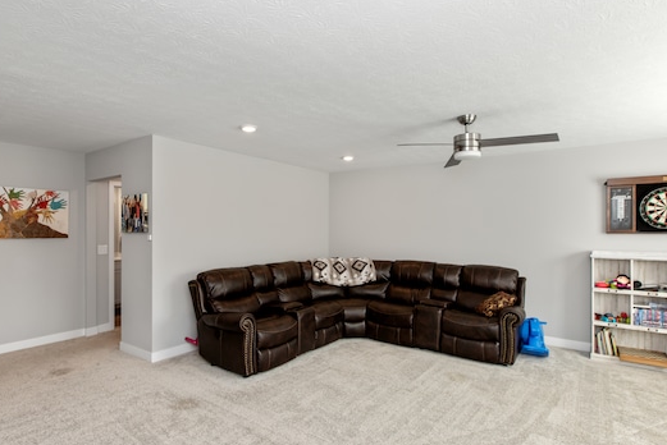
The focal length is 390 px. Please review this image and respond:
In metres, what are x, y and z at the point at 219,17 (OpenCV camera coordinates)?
(-0.53, -0.96, 1.75)

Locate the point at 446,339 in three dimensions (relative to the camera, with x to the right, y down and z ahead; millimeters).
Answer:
(1270, 1333, 4532)

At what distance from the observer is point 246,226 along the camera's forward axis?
17.0 feet

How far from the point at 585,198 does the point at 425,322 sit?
7.99 feet

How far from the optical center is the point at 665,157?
4473mm

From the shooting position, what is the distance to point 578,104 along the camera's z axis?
3.22m

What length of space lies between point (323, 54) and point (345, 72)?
0.99 feet

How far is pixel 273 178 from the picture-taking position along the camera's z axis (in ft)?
18.6

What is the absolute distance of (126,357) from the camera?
165 inches

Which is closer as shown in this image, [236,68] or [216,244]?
[236,68]

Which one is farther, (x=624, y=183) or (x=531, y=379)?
(x=624, y=183)

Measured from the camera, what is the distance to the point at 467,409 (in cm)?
317

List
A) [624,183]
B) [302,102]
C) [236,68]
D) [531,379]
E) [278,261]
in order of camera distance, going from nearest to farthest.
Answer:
[236,68], [302,102], [531,379], [624,183], [278,261]

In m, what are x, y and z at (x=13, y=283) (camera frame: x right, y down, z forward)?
(-3.79, 0.72, 4.34)

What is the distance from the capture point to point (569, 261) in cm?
493

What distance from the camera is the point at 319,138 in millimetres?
4295

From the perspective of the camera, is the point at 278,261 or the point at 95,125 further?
the point at 278,261

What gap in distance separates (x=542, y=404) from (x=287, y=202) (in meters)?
4.02

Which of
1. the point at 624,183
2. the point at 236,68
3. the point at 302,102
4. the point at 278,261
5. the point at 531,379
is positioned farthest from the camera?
the point at 278,261

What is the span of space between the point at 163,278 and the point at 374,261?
121 inches

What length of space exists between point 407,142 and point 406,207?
5.70 ft

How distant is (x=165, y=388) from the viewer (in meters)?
3.41

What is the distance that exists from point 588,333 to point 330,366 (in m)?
3.13
